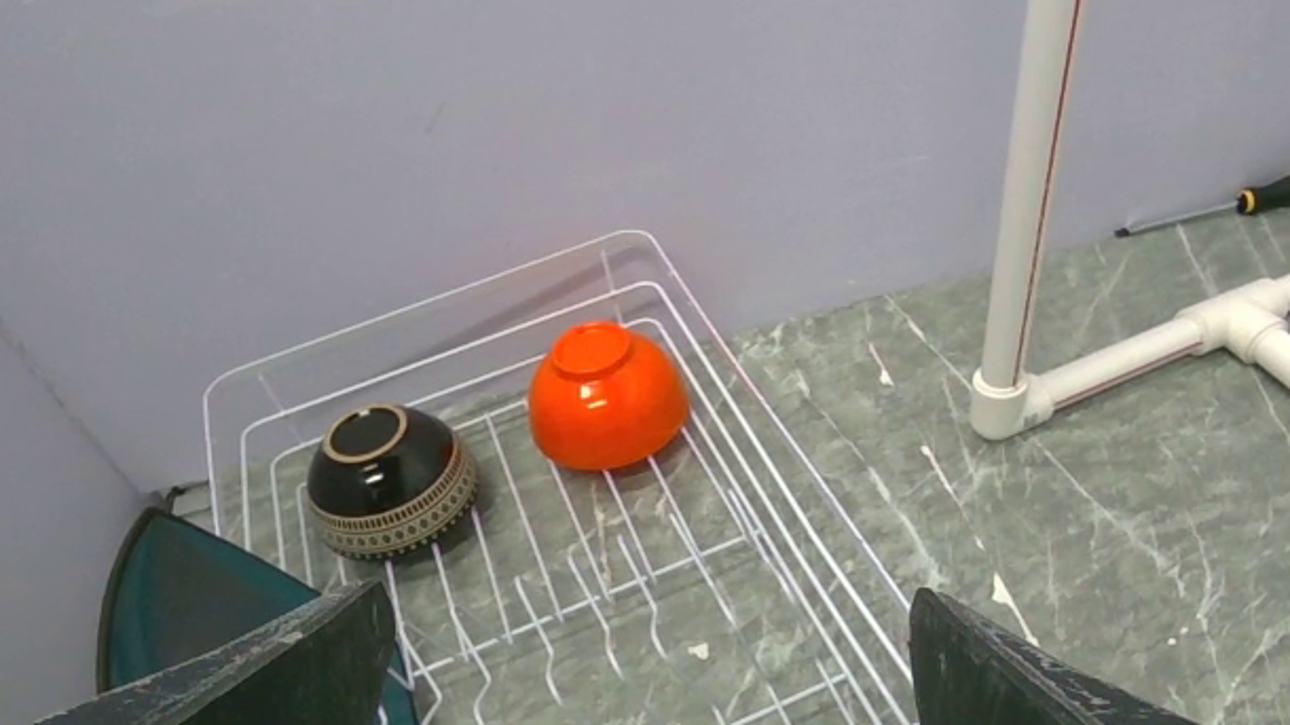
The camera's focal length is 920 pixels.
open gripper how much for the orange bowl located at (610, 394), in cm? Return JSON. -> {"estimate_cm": 10.1}
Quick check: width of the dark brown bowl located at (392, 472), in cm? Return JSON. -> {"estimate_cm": 9.8}
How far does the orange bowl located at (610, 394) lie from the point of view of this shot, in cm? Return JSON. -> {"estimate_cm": 58.1}
